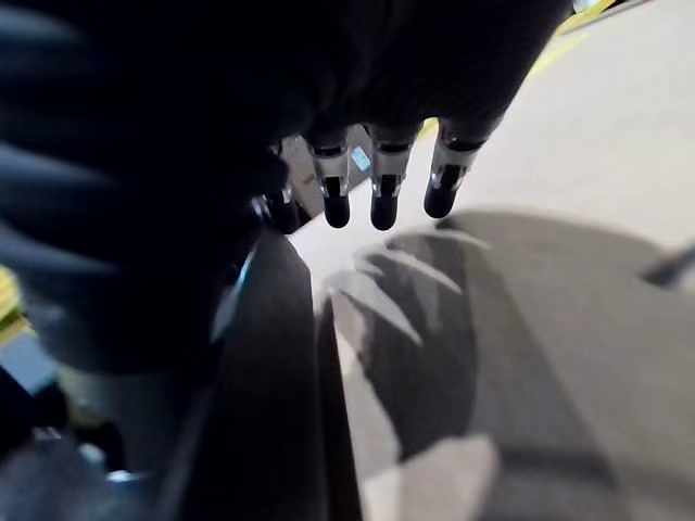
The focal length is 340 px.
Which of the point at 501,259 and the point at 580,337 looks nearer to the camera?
the point at 580,337

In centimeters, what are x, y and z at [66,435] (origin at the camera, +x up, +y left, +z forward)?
(-5.3, 8.9, 11.6)

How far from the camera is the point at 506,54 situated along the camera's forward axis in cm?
7.3

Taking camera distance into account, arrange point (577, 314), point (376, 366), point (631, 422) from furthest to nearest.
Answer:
1. point (376, 366)
2. point (577, 314)
3. point (631, 422)

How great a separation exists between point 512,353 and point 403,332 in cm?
3.6

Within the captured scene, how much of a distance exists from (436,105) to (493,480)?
0.276 ft

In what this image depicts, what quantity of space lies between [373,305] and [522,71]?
0.287ft

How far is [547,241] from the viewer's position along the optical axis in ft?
0.352

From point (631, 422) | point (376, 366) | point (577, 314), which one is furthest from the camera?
point (376, 366)

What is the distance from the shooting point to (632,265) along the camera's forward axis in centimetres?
8.4

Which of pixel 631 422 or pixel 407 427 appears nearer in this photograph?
pixel 631 422

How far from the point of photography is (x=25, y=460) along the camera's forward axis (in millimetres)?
112

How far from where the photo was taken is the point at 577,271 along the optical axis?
0.092 m

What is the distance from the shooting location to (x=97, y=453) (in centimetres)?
7.5

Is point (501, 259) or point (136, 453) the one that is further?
point (501, 259)

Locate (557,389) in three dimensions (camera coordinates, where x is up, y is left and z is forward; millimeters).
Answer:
(-24, -48, 74)

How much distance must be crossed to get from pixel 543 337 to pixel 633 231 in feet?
0.127

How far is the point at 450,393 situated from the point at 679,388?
43mm

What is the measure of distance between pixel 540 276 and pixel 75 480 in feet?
0.445

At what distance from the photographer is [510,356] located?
0.280 ft

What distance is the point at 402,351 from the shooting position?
110 millimetres

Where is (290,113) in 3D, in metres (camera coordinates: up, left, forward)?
(0.029, 0.007, 0.062)

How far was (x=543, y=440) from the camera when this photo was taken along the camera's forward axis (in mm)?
68
